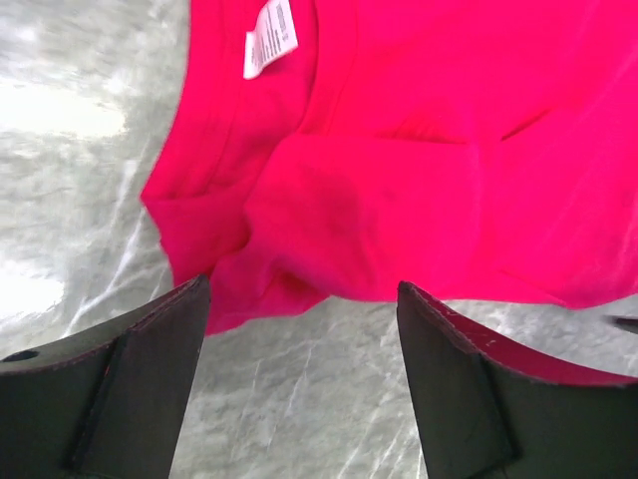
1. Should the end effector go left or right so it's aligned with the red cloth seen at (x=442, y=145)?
Right.
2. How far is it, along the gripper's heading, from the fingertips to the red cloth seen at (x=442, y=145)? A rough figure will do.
0.09 meters.
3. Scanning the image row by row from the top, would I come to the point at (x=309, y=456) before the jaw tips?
No.
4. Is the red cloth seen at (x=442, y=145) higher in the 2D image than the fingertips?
Yes.
